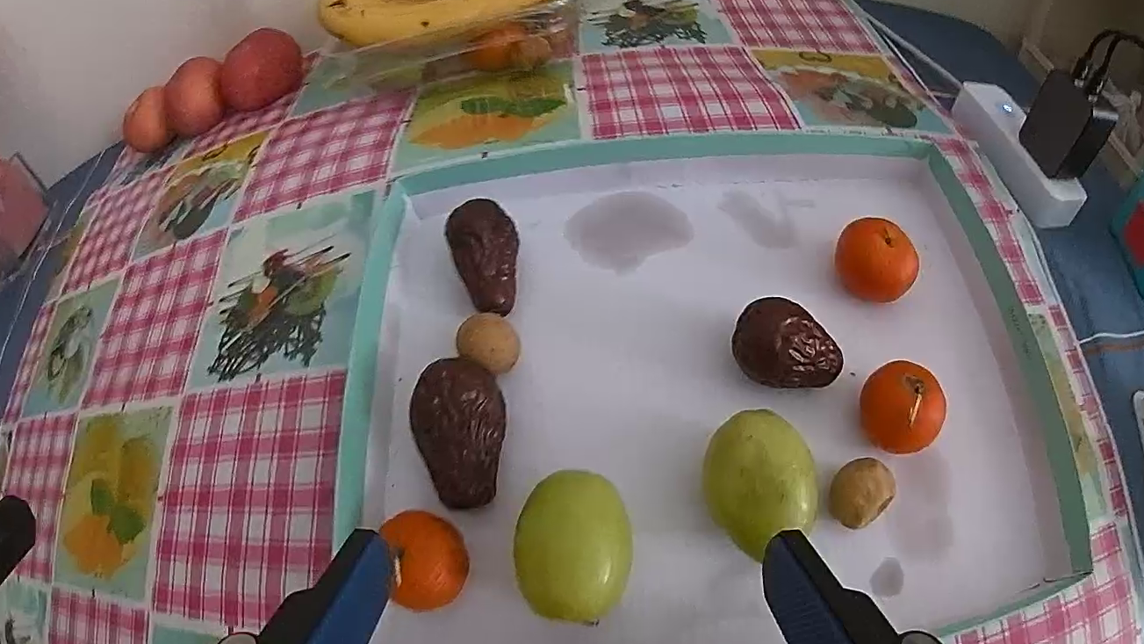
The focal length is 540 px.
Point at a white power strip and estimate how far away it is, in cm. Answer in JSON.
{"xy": [988, 115], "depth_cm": 24.8}
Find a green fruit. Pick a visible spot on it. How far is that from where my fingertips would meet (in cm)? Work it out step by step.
Where the fingertips would meet: pixel (578, 541), depth: about 12.9 cm
Green fruit: pixel (573, 543), depth: about 16.3 cm
Ahead = object depth - fingertip depth = 16.3 - 12.9 = 3.4 cm
Right of the fingertips: about -0.1 cm
Down from the fingertips: about 1.0 cm
Total distance = sqrt(ahead^2 + right^2 + down^2) = sqrt(3.4^2 + (-0.1)^2 + 1.0^2) = 3.5 cm
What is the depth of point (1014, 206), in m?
0.234
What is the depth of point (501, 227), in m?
0.232
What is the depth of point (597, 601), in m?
0.159
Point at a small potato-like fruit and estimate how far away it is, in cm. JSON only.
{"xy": [861, 492], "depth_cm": 17.0}
